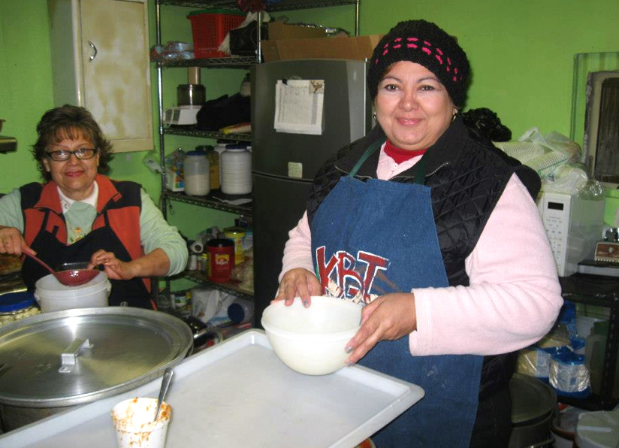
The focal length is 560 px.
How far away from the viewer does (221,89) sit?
389cm

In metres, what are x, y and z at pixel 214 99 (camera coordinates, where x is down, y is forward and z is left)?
(-0.79, 3.58, 0.60)

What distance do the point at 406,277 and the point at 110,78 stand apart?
2442mm

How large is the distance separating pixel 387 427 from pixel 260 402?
16.7 inches

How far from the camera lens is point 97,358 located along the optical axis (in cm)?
119

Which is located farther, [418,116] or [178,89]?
[178,89]

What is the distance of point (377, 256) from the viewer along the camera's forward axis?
1.26m

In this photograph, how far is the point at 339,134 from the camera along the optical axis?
2.56 m

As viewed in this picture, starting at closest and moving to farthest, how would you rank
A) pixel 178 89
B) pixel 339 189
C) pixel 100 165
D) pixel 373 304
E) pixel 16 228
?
pixel 373 304, pixel 339 189, pixel 16 228, pixel 100 165, pixel 178 89

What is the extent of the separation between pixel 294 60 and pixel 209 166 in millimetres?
1152

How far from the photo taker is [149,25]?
11.4 feet

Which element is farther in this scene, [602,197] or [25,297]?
[602,197]

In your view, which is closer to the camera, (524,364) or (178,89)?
(524,364)

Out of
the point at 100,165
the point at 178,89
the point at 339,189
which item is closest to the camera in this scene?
the point at 339,189

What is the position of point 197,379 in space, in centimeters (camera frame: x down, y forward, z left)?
(31, 113, 22)

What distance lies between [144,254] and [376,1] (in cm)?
195

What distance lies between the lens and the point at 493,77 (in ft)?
9.00

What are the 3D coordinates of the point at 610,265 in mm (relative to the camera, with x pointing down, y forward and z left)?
(169, 2283, -1216)

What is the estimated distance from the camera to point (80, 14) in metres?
2.88

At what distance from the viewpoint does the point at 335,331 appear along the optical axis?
46.3 inches

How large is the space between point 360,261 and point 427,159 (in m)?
0.28

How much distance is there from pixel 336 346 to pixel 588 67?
2.05m

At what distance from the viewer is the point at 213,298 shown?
374 cm
